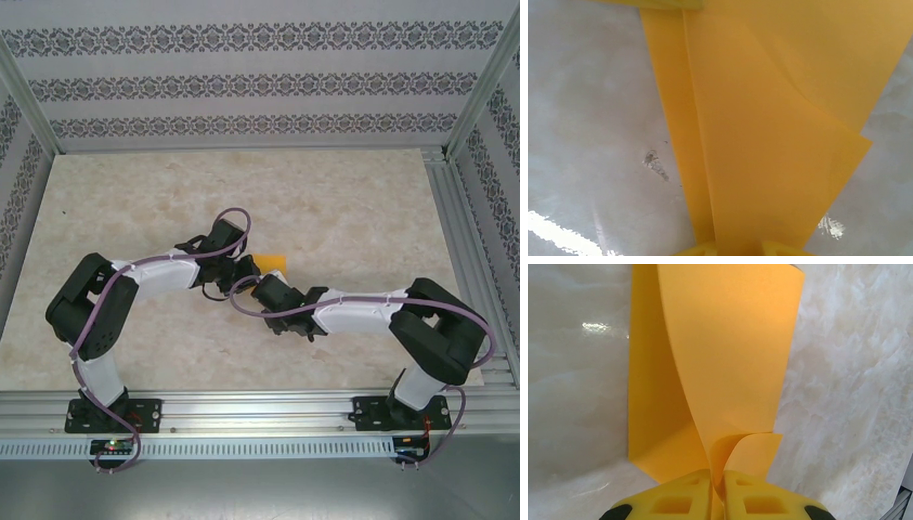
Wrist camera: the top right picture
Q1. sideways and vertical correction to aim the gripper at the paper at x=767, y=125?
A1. 0.9 cm to the right, 4.0 cm up

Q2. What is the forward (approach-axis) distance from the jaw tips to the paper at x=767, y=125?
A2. 2.2 cm

